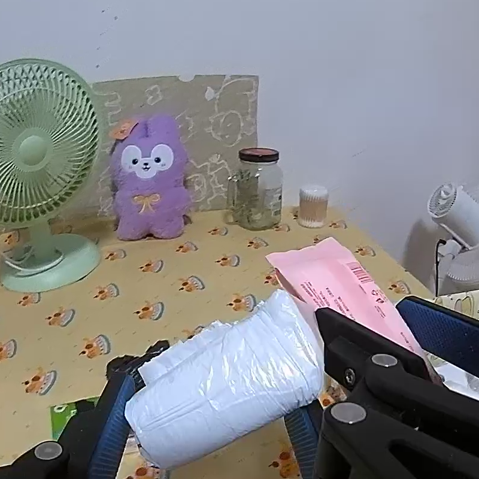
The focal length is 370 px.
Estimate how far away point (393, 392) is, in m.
0.071
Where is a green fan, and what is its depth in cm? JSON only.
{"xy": [21, 136], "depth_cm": 35.6}
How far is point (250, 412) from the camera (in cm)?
9.5
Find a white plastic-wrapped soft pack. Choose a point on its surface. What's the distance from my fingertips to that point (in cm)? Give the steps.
Where the fingertips would meet: at (206, 382), depth ≈ 13.1 cm
White plastic-wrapped soft pack: at (231, 379), depth ≈ 9.8 cm
Ahead = object depth - fingertip depth = 9.8 - 13.1 = -3.3 cm
Right of the fingertips ≈ 0.7 cm
Down from the fingertips ≈ -0.9 cm
Total distance = √(ahead² + right² + down²) = √((-3.3)² + 0.7² + (-0.9)²) = 3.5 cm
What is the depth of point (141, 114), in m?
0.624
